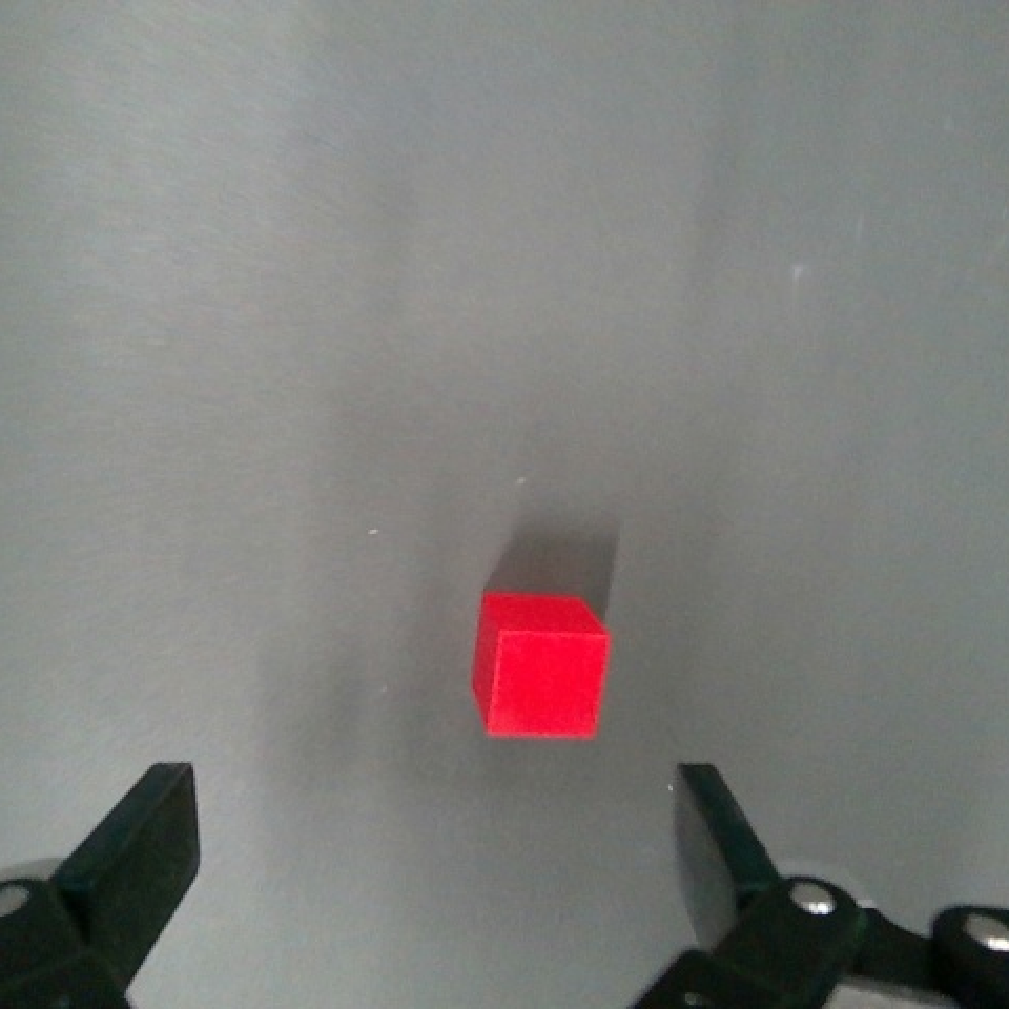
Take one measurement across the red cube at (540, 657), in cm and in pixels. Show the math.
Actual size: about 4.5 cm
Edges: (537, 735), (544, 596)
Apparent size = sqrt((544 - 537)^2 + (735 - 596)^2) = 139 px
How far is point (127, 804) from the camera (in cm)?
13.2
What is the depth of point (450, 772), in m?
0.285
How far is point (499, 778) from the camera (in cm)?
28.9
